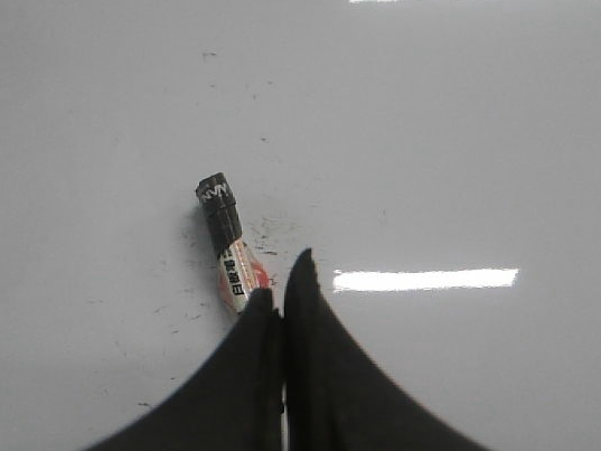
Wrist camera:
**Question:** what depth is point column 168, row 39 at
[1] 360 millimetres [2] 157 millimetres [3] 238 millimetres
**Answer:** [1] 360 millimetres

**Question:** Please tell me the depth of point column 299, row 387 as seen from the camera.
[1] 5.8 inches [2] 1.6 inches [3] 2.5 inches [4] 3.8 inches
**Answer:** [4] 3.8 inches

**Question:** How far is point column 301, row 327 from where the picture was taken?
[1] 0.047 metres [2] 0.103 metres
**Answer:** [2] 0.103 metres

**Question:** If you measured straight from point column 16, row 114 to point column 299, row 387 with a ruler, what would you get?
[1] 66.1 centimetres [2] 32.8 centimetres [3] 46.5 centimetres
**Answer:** [2] 32.8 centimetres

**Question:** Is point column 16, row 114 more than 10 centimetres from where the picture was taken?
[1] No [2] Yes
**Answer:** [2] Yes

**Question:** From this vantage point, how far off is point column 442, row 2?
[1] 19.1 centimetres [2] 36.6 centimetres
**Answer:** [2] 36.6 centimetres

